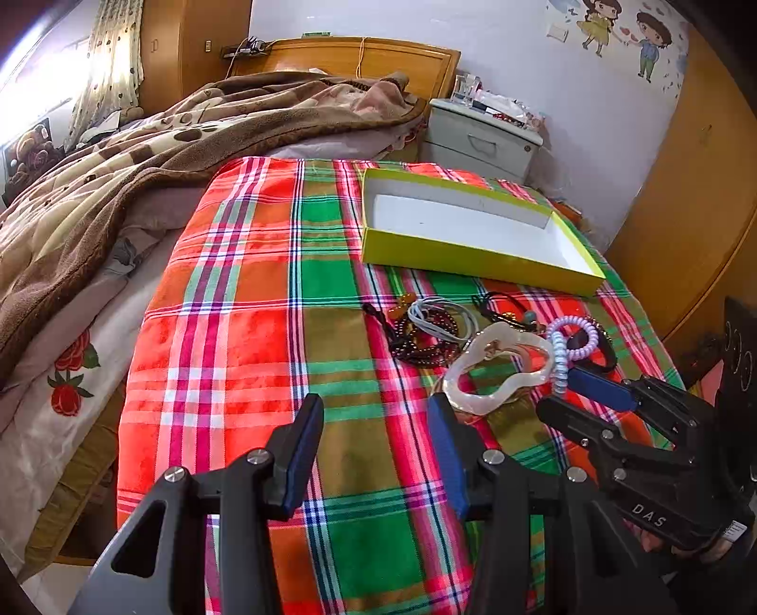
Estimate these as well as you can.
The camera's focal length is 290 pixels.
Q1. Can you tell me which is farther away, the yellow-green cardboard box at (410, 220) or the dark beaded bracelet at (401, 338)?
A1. yellow-green cardboard box

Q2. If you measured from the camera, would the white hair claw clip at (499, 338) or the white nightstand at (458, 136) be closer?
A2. white hair claw clip

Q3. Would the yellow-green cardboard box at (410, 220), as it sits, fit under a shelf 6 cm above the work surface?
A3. yep

